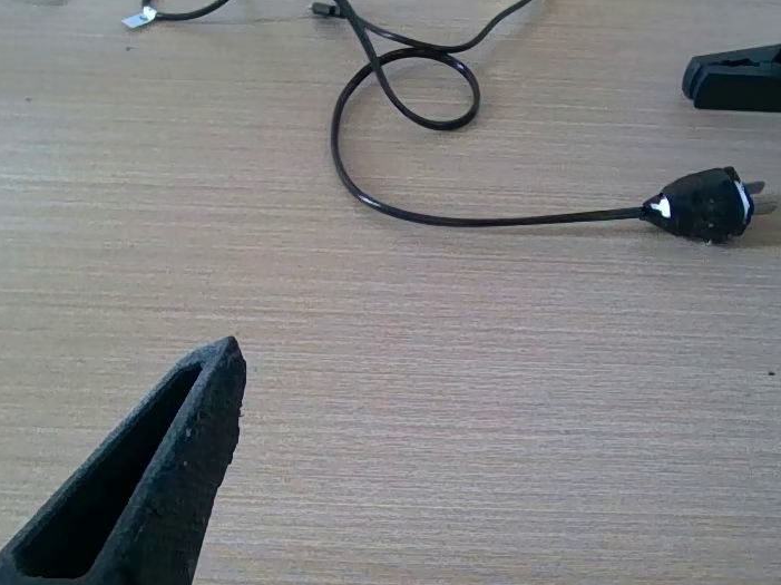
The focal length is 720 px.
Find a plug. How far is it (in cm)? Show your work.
Location: (700, 210)
Opposite edges: (690, 174), (721, 241)
Span in pixels = √((721 - 690)² + (241 - 174)²) = 74 px
Physical span ≈ 3.6 cm
Distance from the camera = focal length × physical span / span in pixels = 720 × 3.6 / 74 = 35.0 cm
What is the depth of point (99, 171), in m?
0.356
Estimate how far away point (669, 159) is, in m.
0.384
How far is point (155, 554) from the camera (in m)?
0.083
